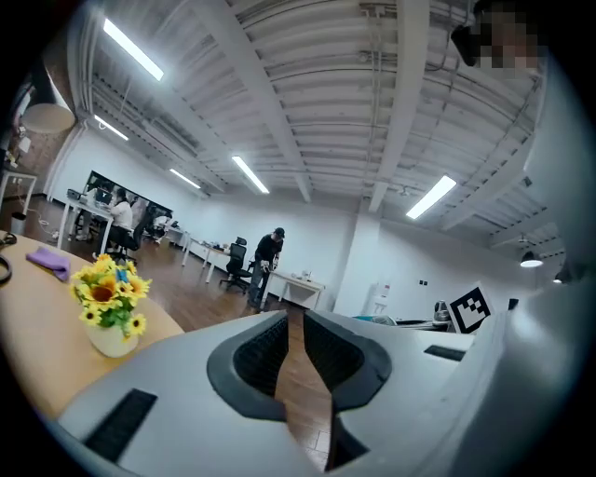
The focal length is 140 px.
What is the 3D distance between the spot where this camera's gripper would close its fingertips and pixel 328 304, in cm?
321.5

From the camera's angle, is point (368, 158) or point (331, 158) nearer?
point (368, 158)

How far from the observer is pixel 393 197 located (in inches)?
105.20

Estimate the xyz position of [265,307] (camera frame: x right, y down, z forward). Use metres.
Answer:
(-0.546, 1.251, 2.345)

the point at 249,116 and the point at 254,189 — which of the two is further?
the point at 254,189

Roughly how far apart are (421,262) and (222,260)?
533.0cm

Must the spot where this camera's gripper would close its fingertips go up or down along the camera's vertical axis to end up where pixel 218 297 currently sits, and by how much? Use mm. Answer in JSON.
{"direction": "down", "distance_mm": 972}

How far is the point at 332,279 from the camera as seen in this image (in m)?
3.012

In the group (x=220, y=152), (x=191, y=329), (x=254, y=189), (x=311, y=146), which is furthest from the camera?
(x=254, y=189)

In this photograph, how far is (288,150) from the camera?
2019 millimetres

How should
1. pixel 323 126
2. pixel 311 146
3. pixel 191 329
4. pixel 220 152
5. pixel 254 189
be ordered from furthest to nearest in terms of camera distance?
1. pixel 254 189
2. pixel 220 152
3. pixel 311 146
4. pixel 323 126
5. pixel 191 329

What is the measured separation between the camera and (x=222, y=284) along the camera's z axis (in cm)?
287.0

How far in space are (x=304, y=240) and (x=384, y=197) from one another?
2118mm

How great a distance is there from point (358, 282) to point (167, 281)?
3.527 metres

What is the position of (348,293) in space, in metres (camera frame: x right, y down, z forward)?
(1.078, 1.156, 2.707)

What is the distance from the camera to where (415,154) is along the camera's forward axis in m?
1.502

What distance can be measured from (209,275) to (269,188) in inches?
112.27

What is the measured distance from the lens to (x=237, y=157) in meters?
2.052

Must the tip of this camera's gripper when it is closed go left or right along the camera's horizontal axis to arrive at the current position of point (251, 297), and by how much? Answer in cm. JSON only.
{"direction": "left", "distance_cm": 84.1}

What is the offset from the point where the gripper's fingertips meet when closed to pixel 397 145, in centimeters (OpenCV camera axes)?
(121.8, -118.0, 121.4)

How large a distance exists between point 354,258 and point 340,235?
0.641m

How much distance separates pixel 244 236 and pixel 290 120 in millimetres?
3111

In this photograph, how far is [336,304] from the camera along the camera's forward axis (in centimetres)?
271.2

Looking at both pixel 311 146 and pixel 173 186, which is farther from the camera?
pixel 173 186

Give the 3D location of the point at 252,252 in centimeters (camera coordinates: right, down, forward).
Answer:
(-118.2, 40.5, 372.1)

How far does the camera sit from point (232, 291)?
2727mm

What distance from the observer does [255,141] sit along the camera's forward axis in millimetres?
2324
